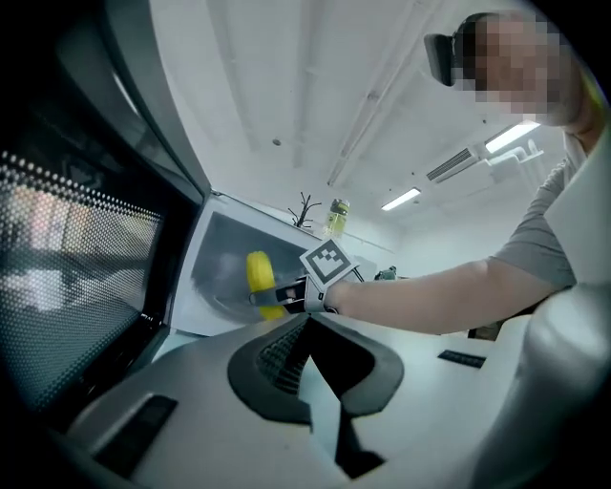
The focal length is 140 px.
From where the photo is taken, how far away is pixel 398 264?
160.85 inches

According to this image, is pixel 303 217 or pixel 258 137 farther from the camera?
pixel 258 137

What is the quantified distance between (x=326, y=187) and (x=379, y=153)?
1947 mm

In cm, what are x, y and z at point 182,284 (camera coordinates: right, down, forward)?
(-19.6, 6.5, 18.2)

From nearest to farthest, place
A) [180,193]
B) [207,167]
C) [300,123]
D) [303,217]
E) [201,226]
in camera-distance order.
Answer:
[180,193], [201,226], [303,217], [300,123], [207,167]

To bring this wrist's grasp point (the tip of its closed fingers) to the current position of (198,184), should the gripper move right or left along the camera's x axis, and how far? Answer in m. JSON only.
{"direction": "left", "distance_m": 0.121}

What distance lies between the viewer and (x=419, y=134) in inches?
65.00

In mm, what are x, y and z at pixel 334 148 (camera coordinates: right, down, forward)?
(632, -2171, 2920)

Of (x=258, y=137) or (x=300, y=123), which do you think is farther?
(x=258, y=137)

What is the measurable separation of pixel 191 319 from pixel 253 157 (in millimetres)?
5054

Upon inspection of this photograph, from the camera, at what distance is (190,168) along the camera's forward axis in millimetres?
95

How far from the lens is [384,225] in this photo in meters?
4.228

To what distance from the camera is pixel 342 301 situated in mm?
213

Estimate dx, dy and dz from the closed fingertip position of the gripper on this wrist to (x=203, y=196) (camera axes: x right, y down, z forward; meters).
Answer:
(-0.136, -0.112, 0.042)

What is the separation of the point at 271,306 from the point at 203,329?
13.5 centimetres

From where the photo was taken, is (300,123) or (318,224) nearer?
(300,123)

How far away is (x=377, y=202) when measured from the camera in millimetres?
4123

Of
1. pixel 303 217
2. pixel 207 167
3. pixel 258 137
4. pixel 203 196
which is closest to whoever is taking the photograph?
pixel 203 196

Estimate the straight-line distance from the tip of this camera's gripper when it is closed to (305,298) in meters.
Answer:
0.104

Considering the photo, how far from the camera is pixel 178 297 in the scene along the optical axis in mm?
176

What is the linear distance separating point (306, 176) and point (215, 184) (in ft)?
9.649

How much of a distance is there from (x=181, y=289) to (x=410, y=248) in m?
4.892

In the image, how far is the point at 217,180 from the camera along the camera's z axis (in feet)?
13.073

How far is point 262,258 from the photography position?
0.282 meters

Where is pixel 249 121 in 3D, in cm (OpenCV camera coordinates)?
(-137.5, -292.9, 272.4)

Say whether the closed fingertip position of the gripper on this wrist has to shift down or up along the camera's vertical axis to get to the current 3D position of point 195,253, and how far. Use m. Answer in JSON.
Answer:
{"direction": "up", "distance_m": 0.037}

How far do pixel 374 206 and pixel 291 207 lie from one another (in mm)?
2584
